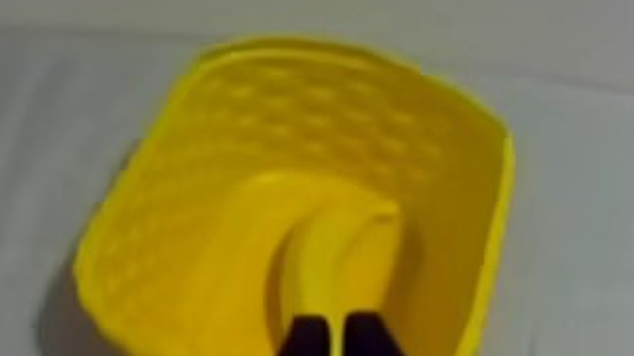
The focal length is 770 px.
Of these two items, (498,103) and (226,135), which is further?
(498,103)

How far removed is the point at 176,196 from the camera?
443 millimetres

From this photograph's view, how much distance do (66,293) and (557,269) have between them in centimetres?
32.7

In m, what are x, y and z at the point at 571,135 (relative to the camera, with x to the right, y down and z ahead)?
(0.204, -0.035, 0.591)

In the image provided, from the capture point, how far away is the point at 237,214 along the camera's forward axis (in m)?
0.498

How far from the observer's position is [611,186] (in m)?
0.558

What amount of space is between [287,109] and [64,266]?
176 mm

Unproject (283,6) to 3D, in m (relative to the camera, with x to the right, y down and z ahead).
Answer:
(-0.026, -0.135, 0.593)

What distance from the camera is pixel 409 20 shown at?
0.594m

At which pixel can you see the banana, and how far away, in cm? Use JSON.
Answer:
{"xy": [344, 248], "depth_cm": 48.5}

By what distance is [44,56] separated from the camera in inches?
23.67

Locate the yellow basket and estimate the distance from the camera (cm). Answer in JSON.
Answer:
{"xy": [178, 198], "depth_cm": 44.7}

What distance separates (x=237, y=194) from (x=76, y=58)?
0.206 m

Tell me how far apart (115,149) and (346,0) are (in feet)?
0.688

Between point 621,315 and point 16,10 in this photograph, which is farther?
point 16,10

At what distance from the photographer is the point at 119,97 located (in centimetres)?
57.3

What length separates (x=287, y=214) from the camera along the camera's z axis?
507 mm

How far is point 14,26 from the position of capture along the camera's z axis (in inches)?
24.22

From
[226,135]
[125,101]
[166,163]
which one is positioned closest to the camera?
[166,163]
